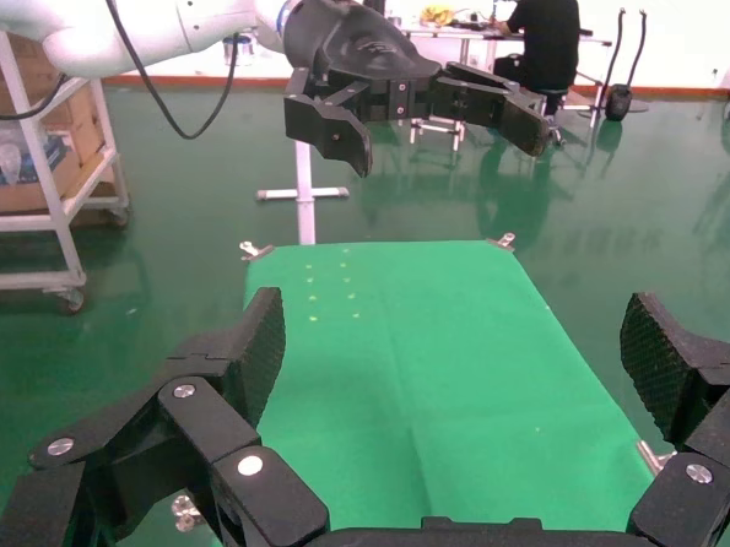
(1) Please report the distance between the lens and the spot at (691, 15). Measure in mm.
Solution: 3838 mm
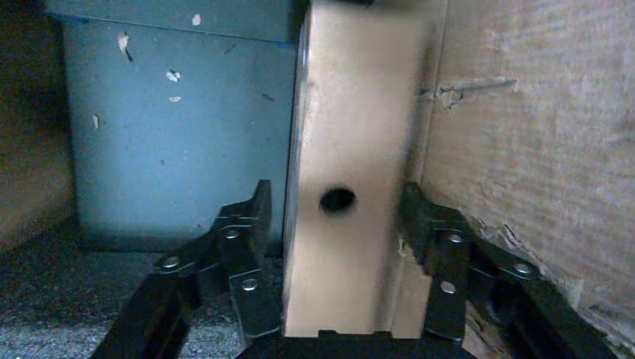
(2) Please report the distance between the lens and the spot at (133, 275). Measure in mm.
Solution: 241 mm
